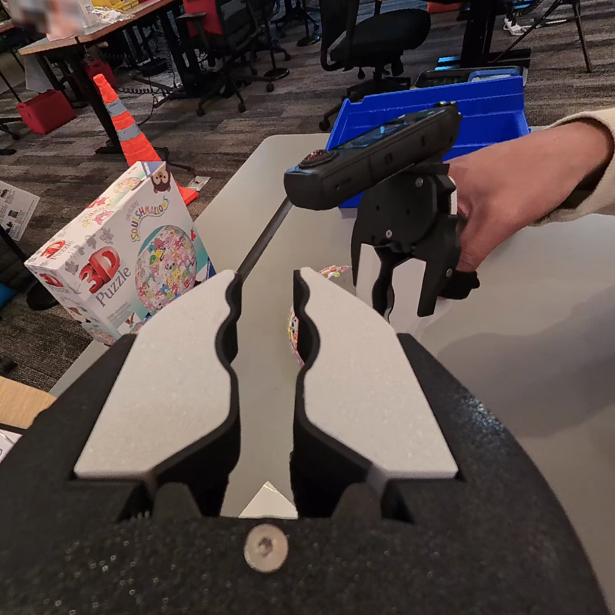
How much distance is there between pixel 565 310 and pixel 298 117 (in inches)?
99.76

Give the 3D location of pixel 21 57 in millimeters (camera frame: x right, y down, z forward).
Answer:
(-3322, -2890, 3715)

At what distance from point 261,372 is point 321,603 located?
0.391 m

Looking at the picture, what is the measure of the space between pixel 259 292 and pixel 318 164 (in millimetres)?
324

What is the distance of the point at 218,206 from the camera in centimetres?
69.1

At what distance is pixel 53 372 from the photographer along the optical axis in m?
1.361

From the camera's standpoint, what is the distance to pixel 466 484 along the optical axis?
6.5cm

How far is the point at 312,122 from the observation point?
2.447 metres

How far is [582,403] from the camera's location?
361 mm

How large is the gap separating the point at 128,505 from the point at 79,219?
1.283 ft

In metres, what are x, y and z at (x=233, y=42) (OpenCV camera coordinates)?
(-0.555, -1.920, 2.500)

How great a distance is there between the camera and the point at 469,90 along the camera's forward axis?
2.038 ft

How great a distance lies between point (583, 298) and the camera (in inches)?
17.11

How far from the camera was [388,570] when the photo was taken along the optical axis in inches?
1.93

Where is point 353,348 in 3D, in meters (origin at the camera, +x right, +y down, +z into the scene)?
(0.010, 0.010, 0.091)

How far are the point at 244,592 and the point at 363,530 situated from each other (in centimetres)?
1.8

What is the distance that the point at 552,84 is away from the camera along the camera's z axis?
2207 mm

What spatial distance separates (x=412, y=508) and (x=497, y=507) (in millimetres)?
14
